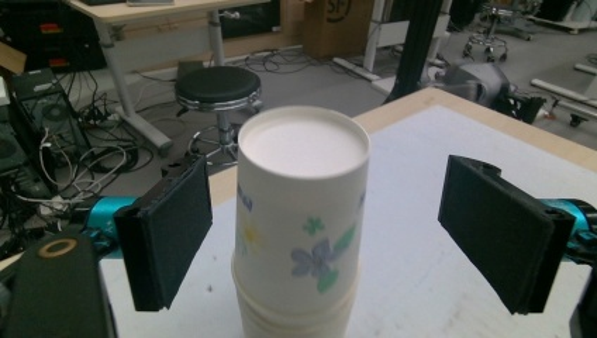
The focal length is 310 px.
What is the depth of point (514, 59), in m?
2.783
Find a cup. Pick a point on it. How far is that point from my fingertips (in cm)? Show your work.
Where the fingertips would meet: pixel (326, 185), depth ~ 11.2 cm
Cup: pixel (303, 144), depth ~ 12.0 cm
Forward = object depth - fingertip depth = 12.0 - 11.2 = 0.8 cm
Right of the fingertips ~ -0.8 cm
Down from the fingertips ~ -1.6 cm
Total distance = sqrt(forward**2 + right**2 + down**2) = sqrt(0.8**2 + (-0.8)**2 + (-1.6)**2) = 2.0 cm
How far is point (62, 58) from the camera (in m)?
2.087
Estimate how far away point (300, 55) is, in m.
2.591
